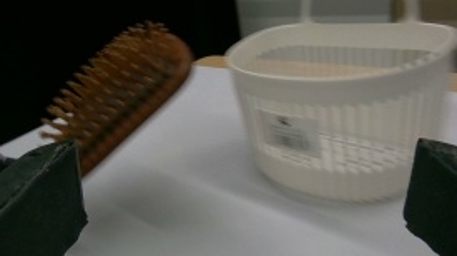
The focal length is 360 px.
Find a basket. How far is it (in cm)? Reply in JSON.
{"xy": [346, 98], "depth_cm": 21.2}
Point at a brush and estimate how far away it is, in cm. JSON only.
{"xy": [122, 88], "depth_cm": 23.6}
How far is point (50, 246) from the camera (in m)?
0.077
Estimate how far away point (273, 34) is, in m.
0.329
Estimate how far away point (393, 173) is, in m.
0.240
